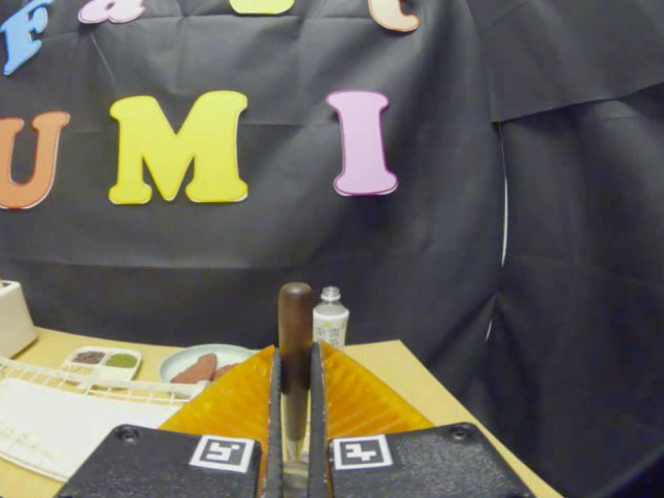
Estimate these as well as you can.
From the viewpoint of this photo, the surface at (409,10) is twenty-nine inches away.
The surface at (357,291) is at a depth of thirty-two inches.
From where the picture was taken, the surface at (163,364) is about twenty-one inches away.
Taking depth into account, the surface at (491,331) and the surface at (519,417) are thirteen inches apart.
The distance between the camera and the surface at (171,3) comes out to twenty-three inches.
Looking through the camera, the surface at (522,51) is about twenty-five inches away.
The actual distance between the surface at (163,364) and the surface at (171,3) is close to forty-one inches.
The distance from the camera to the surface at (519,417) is twenty-eight inches.
